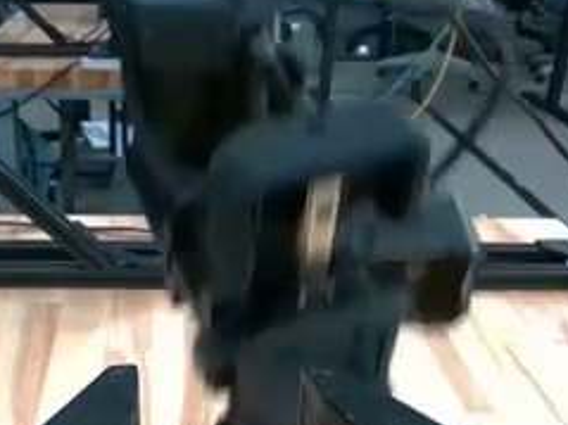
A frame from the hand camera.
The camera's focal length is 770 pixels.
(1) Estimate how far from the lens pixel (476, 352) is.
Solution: 69 centimeters
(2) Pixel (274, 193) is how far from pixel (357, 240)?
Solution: 3 centimeters
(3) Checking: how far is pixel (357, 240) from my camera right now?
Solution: 24 centimeters
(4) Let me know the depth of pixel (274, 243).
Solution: 24 centimeters
